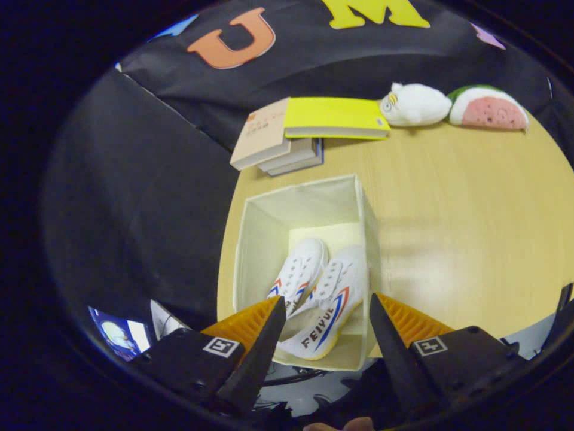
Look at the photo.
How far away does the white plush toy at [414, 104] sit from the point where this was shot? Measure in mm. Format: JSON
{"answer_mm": 242}
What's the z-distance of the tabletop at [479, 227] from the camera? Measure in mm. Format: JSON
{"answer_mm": 171}
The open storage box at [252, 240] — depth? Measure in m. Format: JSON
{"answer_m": 0.256}
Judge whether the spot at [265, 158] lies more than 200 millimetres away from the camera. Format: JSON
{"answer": true}
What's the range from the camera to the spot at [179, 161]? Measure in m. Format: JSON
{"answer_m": 0.643}
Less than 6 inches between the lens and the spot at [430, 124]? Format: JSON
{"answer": false}
